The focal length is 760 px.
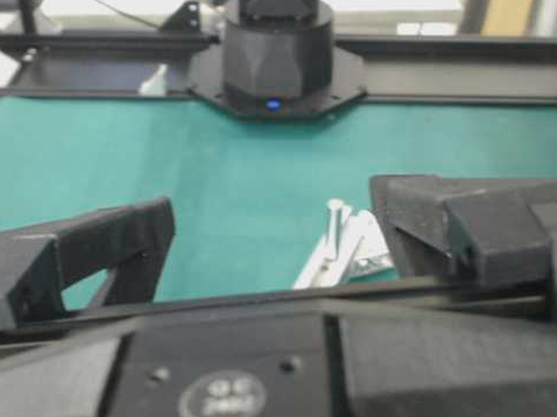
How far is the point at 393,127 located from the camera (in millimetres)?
709

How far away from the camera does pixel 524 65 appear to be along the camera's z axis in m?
0.83

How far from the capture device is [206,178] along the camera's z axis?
24.22 inches

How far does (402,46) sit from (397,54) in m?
0.01

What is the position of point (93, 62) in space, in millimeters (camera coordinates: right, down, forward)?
(-183, -144, 755)

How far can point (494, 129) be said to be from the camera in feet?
2.38

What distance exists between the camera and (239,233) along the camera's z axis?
566mm

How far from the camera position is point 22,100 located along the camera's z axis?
68.1 centimetres

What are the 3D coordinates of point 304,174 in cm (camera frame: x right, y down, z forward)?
(2.2, -2.9, 63.6)

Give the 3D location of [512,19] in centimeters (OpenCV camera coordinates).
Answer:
(38.2, -30.9, 125.8)

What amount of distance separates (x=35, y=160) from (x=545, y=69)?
0.54 metres

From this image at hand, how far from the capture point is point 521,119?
747 mm

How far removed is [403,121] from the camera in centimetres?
71.9

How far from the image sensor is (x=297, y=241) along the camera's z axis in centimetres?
56.5
